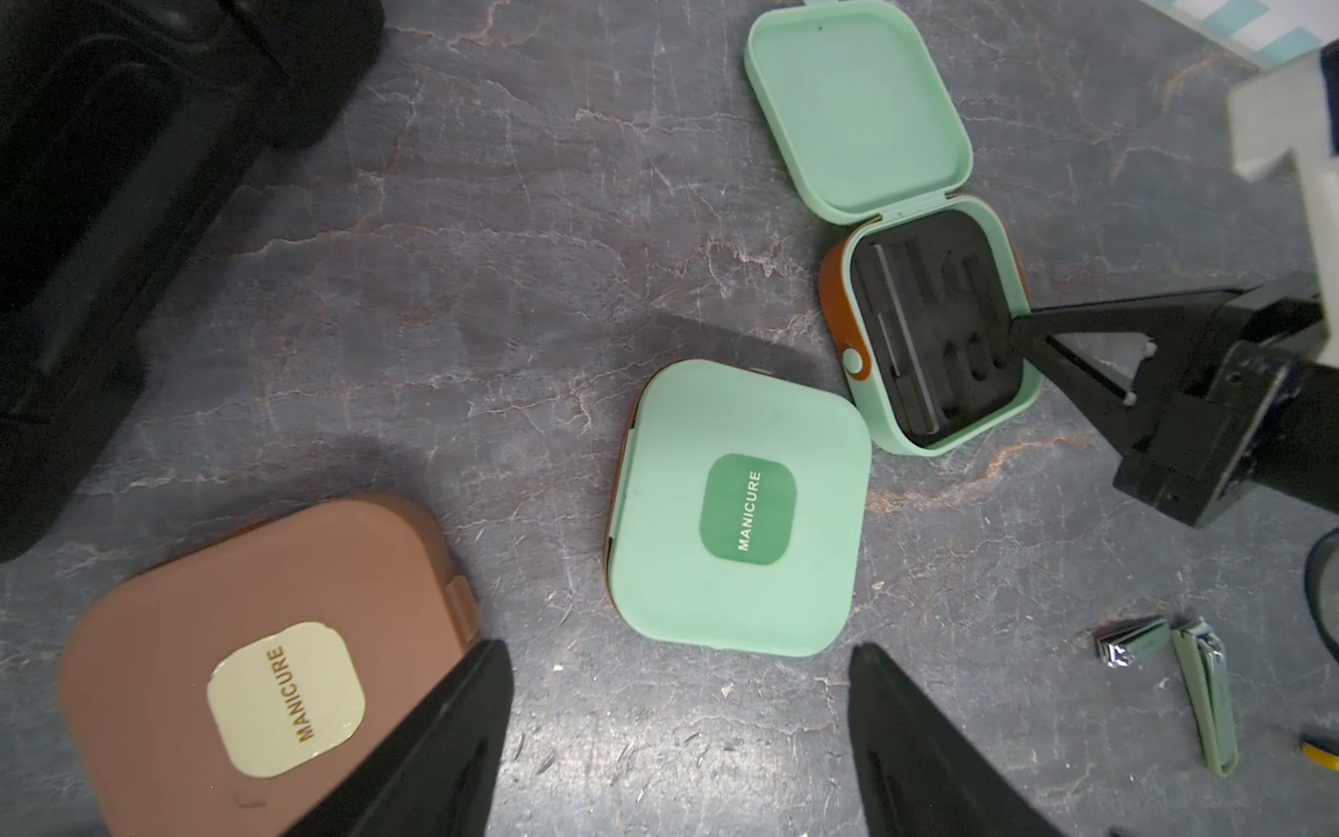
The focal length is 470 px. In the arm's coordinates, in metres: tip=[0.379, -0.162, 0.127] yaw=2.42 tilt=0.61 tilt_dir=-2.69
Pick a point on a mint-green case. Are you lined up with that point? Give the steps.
Mint-green case: at (736, 518)
Going straight down, the gripper lands at: (615, 570)
Gap right in the picture ≈ 0.050 m
Gap up in the picture ≈ 0.016 m
Picture right, in the arm's axes = (cos(yaw), sin(yaw)) = (cos(2.42), sin(2.42)) = (-0.751, 0.661)
Picture up, in the arm's axes = (-sin(yaw), cos(yaw)) = (-0.661, -0.751)
Move = gap right · picture right + gap up · picture up = 0.050 · (-0.751, 0.661) + 0.016 · (-0.661, -0.751) = (-0.048, 0.021) m
Goal = tip + move = (0.379, -0.162) + (-0.048, 0.021) = (0.331, -0.141) m
Distance to move = √((-0.048)² + 0.021²) = 0.052 m
Lined up (within 0.02 m)? 0.052 ≥ 0.02, so no
